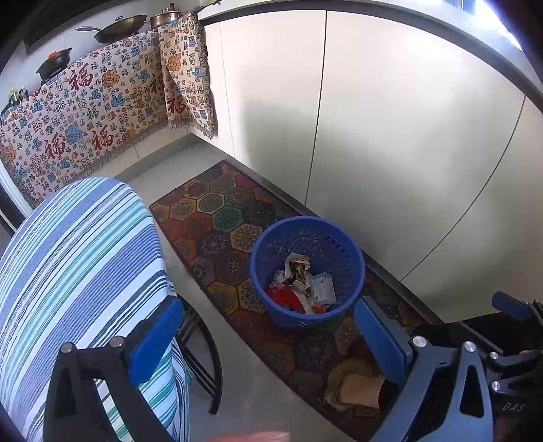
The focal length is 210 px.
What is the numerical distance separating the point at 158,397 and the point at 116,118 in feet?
3.63

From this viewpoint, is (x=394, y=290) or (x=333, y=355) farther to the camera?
(x=394, y=290)

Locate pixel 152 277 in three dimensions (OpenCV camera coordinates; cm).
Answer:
(-12.4, 4.4, 19.6)

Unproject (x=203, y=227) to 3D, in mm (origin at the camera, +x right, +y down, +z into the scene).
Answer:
(-256, -36, 801)

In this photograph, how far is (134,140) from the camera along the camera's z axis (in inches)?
33.17

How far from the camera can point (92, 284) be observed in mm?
184

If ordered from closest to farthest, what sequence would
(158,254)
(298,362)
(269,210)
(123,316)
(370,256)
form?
(123,316) → (158,254) → (298,362) → (370,256) → (269,210)

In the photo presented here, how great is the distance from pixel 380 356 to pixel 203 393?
60.1 cm

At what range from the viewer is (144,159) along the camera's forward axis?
3.237ft

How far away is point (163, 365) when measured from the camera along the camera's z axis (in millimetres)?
145

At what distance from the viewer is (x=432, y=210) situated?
1.148 ft

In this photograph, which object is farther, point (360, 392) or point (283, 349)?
point (283, 349)

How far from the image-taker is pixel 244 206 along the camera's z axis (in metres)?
0.86

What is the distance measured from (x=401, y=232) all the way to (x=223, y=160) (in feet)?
3.07

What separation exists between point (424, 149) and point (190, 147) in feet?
4.07

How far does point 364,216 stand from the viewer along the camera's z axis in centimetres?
52.9

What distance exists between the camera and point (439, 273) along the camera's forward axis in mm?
401

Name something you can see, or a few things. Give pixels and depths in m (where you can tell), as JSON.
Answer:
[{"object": "cloth-draped counter", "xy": [85, 112]}, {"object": "striped cloth", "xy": [78, 272]}, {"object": "blue perforated wastebasket", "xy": [307, 269], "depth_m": 0.629}, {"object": "rug", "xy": [217, 218], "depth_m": 0.825}]
